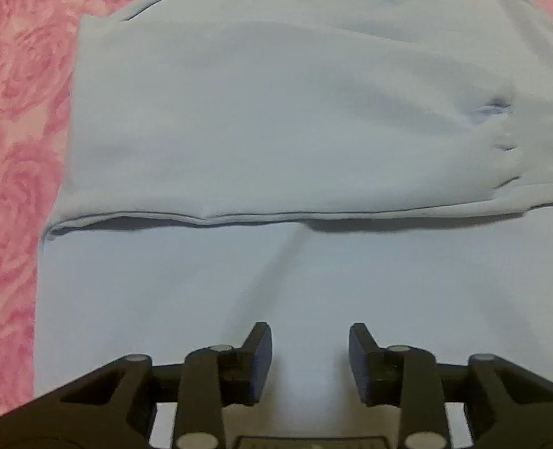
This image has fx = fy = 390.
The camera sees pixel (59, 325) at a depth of 22.8 centimetres.
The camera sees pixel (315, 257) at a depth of 23.3 centimetres.
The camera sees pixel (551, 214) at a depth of 23.9 centimetres.
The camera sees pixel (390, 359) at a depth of 10.2 centimetres.
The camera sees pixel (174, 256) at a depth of 23.7 centimetres.
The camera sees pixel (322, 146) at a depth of 26.0 centimetres.
